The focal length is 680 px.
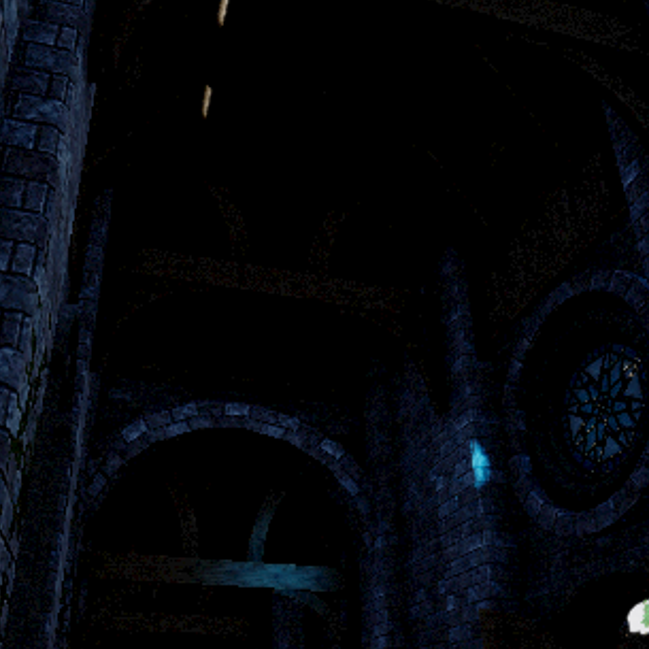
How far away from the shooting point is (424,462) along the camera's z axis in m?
9.77

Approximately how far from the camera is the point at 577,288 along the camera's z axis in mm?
7146

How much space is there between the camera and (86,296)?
744cm

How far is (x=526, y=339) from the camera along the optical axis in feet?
25.7

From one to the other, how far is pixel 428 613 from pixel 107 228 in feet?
21.2

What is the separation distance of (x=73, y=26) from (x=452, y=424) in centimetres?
618

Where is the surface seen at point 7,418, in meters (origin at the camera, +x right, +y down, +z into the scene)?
(-1.34, 0.41, 2.73)

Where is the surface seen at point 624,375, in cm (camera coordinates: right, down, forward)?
(282, 56, 674)

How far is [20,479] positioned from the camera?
10.3 feet

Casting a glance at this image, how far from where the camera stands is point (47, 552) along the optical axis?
5.13 meters

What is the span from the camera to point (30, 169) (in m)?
3.40

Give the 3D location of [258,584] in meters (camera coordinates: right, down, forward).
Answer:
(-1.06, 4.14, 10.18)

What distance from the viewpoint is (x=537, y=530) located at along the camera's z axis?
7.13 m

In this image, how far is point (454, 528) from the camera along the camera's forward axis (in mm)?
8005
